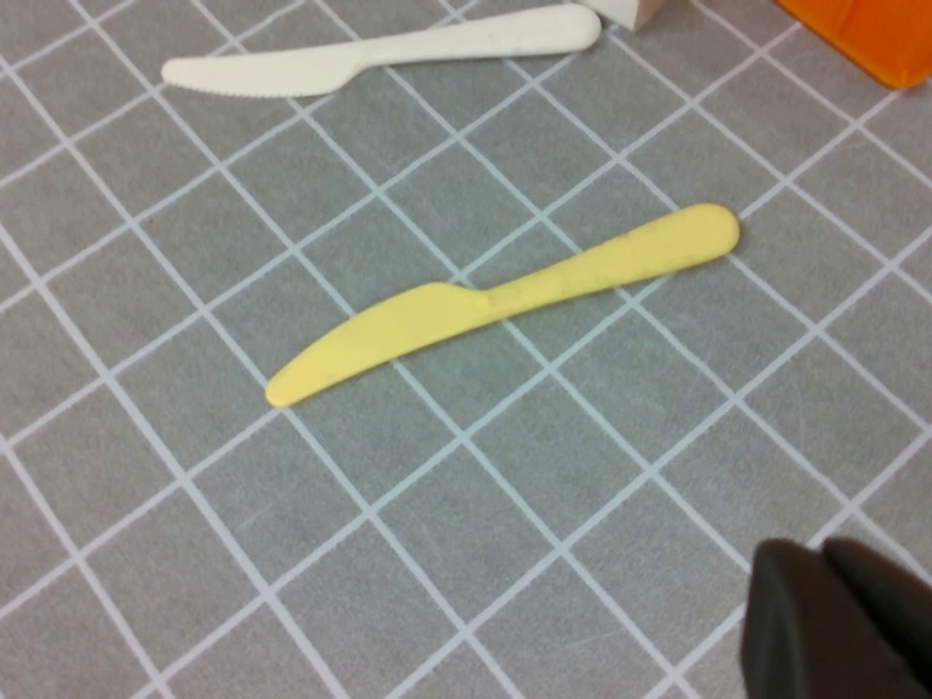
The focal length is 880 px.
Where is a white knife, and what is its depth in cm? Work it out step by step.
Pixel: (315, 72)
Endpoints: (181, 86), (601, 27)
Size in the image = √((601 − 181)² + (86 − 27)²) = 424 px
Physical size ≈ 17.3 cm
Distance from the camera = focal length × physical size ÷ size in the image = 880 × 17.3 ÷ 424 = 35.9 cm
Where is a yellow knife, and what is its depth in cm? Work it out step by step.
Pixel: (428, 313)
Endpoints: (278, 372), (732, 215)
Size in the image = √((732 − 278)² + (372 − 215)²) = 480 px
Physical size ≈ 17.3 cm
Distance from the camera = focal length × physical size ÷ size in the image = 880 × 17.3 ÷ 480 = 31.7 cm
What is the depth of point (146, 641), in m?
0.28
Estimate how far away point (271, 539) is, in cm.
28.7
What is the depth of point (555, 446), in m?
0.30
